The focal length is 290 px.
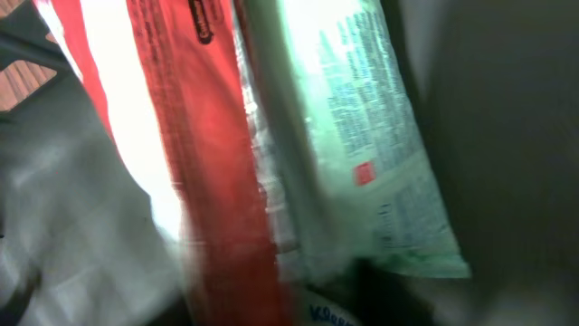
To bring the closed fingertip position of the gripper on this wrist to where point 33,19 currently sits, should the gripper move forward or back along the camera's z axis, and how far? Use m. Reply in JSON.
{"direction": "back", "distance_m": 0.019}

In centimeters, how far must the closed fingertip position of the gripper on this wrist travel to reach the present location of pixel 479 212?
7.2

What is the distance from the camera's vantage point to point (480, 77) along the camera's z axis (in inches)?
4.01

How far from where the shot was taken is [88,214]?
12.4cm

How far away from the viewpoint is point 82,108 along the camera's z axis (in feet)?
0.372

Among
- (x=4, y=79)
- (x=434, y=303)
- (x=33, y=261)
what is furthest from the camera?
(x=33, y=261)

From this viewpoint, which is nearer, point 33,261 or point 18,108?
point 18,108

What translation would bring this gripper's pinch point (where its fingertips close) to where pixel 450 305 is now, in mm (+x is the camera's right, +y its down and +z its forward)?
(60, 20, 14)

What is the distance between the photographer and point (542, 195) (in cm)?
10.3

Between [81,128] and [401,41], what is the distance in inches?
5.02

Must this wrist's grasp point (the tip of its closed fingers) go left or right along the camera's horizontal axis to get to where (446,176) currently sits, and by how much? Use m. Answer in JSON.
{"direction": "right", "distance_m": 0.057}

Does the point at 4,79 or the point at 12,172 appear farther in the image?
the point at 12,172

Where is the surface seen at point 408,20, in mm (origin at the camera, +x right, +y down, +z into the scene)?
(41, -51, 103)

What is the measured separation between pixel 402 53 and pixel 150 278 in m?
0.135

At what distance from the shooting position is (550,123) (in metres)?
0.100

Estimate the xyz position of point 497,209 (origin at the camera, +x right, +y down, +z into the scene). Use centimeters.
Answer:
(7.4, 1.7, 10.5)

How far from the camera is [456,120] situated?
0.104m

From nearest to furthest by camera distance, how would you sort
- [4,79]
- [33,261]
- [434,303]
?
[4,79]
[434,303]
[33,261]

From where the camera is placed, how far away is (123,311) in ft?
0.420

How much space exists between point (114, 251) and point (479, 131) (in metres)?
0.153

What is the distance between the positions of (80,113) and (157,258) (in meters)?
0.066

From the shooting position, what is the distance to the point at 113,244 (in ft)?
0.410

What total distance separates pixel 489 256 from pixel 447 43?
0.258 ft

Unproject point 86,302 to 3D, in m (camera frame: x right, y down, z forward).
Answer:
(-0.092, 0.062, 0.130)

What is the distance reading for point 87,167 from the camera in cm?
12.1

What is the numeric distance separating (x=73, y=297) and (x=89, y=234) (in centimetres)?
3.2
